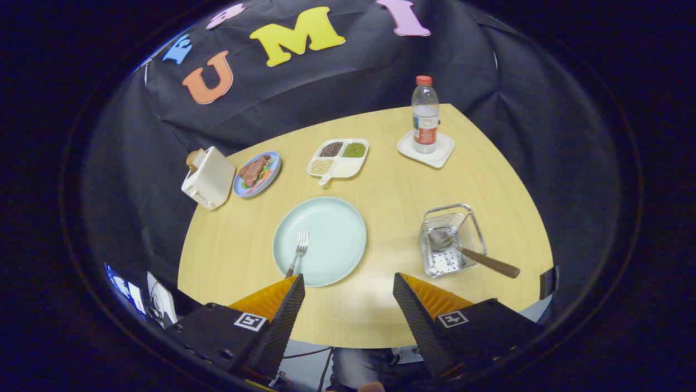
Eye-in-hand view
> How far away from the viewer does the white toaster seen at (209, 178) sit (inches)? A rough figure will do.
18 inches.
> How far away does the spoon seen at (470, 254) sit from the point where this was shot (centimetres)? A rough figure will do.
18 centimetres.
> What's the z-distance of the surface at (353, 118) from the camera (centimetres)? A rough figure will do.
67 centimetres.
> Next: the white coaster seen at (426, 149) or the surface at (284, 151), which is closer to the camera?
The white coaster seen at (426, 149).
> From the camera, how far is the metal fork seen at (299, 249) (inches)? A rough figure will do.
14 inches.
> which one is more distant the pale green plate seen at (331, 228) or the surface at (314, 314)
The pale green plate seen at (331, 228).
